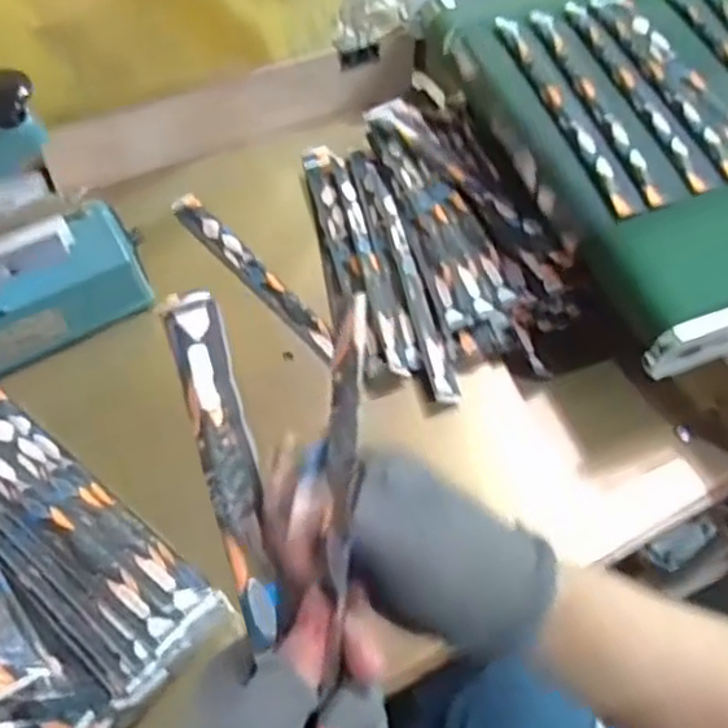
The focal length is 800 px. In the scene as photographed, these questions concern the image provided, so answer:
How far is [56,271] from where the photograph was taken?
1.946ft

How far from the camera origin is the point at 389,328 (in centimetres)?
63.5

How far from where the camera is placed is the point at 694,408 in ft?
2.016

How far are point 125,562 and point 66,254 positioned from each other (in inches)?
9.15

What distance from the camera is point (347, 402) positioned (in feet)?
0.947

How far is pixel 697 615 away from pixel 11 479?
0.420 m

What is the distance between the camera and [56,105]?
26.34 inches

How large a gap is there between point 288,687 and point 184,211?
50.0 centimetres

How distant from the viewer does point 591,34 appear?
0.681 meters

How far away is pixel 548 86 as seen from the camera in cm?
63.8

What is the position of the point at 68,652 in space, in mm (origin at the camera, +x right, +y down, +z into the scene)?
(-171, 167, 486)

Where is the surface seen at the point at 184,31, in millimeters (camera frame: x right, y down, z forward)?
(-146, -273, 647)

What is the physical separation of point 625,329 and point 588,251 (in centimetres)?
6.4

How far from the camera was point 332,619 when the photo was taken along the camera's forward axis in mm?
296

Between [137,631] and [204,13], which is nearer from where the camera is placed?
[137,631]

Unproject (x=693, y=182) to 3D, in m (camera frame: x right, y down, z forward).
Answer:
(0.255, -0.141, 0.594)

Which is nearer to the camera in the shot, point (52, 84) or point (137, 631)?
point (137, 631)

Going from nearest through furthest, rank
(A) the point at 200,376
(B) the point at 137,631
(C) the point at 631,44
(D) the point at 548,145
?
(A) the point at 200,376 < (B) the point at 137,631 < (D) the point at 548,145 < (C) the point at 631,44

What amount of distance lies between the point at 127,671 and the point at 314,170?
0.446 m

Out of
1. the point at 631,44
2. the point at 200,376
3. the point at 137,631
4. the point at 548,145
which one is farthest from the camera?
the point at 631,44

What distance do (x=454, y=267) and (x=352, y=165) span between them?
15.5 centimetres

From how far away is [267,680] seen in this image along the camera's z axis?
0.956 ft

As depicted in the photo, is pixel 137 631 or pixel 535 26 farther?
pixel 535 26
